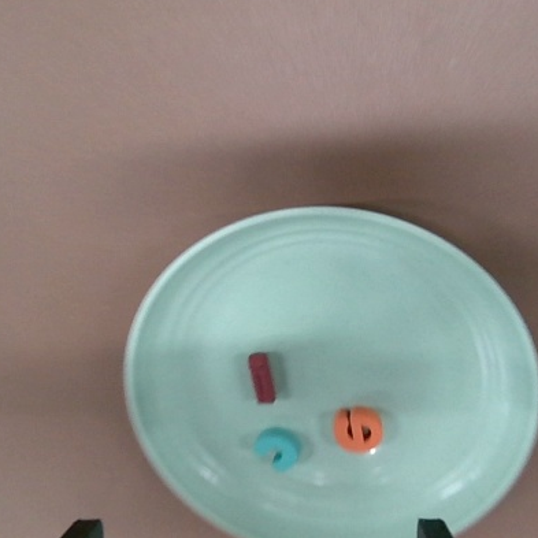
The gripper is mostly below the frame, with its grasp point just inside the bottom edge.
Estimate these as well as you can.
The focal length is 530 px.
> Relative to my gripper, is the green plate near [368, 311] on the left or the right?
right
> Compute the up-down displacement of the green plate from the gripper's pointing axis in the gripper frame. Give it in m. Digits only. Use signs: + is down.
-0.063
